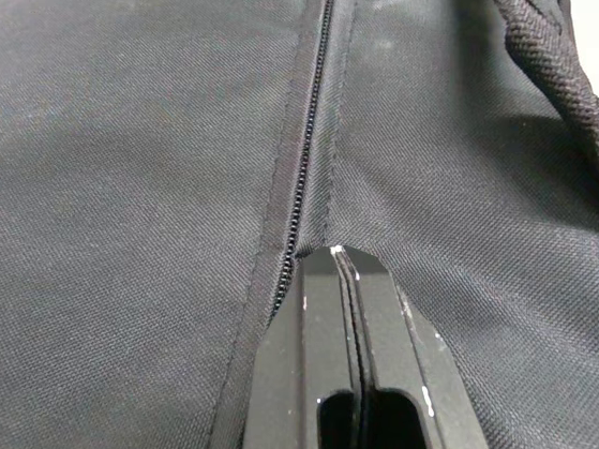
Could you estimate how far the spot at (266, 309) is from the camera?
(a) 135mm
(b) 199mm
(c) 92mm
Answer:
(c)
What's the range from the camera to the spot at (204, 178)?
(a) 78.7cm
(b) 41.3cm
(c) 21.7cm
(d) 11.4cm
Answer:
(d)
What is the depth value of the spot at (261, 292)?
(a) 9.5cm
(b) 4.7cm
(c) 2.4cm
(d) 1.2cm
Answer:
(a)
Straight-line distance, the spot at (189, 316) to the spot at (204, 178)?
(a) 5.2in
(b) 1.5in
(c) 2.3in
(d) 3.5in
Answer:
(b)
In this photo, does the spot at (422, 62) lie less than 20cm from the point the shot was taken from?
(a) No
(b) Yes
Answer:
(b)
